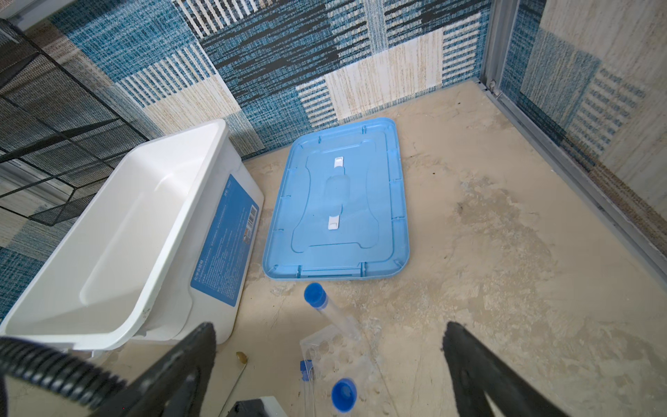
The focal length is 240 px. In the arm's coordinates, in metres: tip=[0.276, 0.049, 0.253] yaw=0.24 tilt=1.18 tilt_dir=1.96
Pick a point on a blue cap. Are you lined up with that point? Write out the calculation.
Blue cap: pixel (344, 393)
Going straight down, the gripper lands at: (396, 385)
Gap right in the image: about -0.018 m
Gap up in the image: about -0.013 m
Image right, in the arm's axes = (cos(yaw), sin(yaw)) = (cos(0.24), sin(0.24)) = (0.971, 0.238)
Image up, in the arm's axes = (-sin(yaw), cos(yaw)) = (-0.238, 0.971)
Move = gap right * image right + gap up * image up = -0.018 * (0.971, 0.238) + (-0.013) * (-0.238, 0.971) = (-0.014, -0.017) m
Goal = tip + move = (0.276, 0.049) + (-0.014, -0.017) = (0.262, 0.032) m
Length of the move = sqrt((-0.014)^2 + (-0.017)^2) = 0.022 m
Lined up (within 0.02 m)? 0.022 >= 0.02, so no
